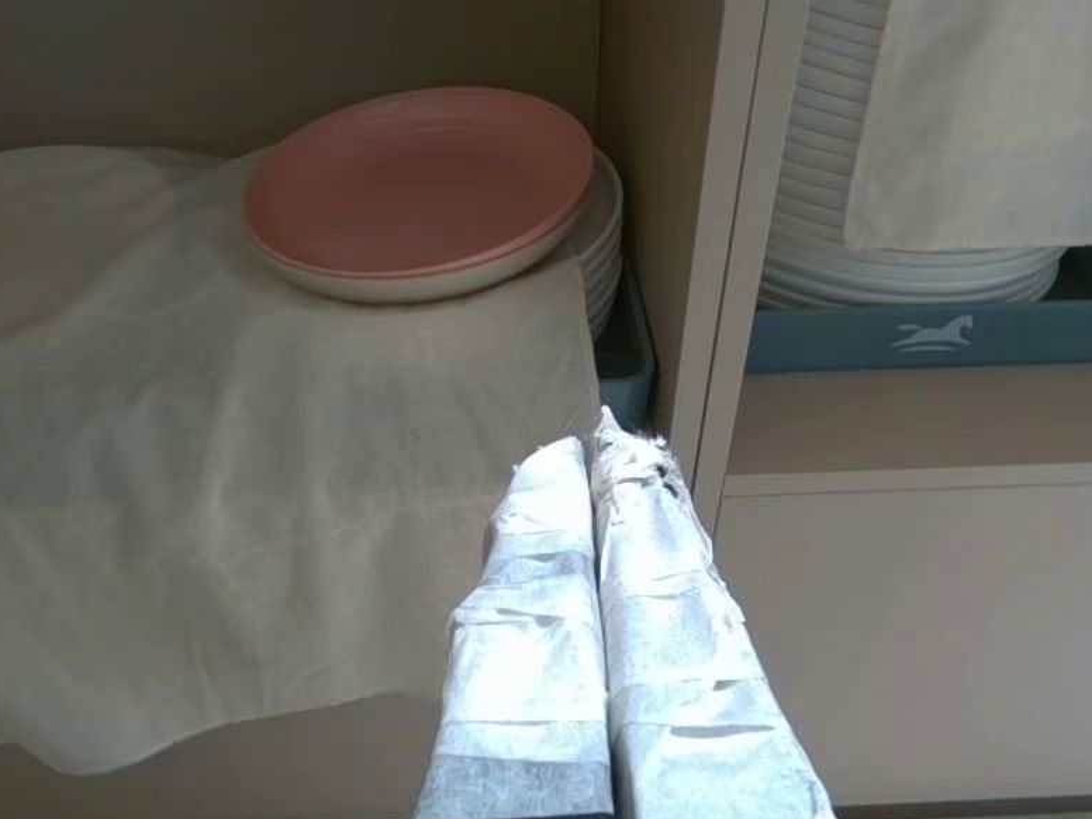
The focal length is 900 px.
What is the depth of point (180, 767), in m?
0.64
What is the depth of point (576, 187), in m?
0.46
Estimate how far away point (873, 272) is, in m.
0.48
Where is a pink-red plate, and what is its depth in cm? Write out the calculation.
Position in the image: (432, 180)
Endpoints: (246, 198), (593, 169)
Size in the image = sqrt((593 - 246)^2 + (198 - 169)^2) = 348 px
Physical size: about 19.1 cm
Distance = focal length * physical size / size in the image = 900 * 19.1 / 348 = 49.4 cm
